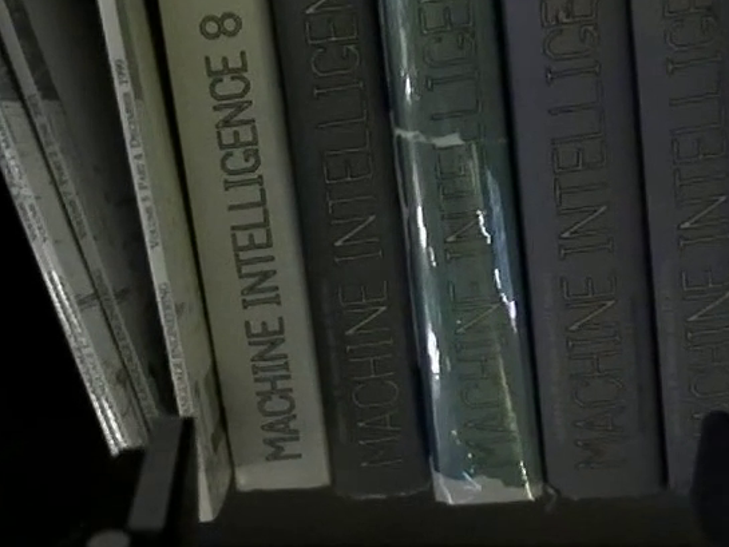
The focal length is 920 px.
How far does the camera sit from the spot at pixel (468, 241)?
Approx. 0.349 m.
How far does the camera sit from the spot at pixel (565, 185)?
Approx. 0.343 m.
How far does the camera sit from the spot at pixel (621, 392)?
Approx. 0.356 m.
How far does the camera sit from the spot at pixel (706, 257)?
Approx. 0.351 m.
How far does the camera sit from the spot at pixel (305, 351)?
Approx. 0.363 m.
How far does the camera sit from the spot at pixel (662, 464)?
Approx. 0.367 m.
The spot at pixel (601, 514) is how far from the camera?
Approx. 0.543 m.
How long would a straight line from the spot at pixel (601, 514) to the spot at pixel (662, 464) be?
Approx. 0.189 m.
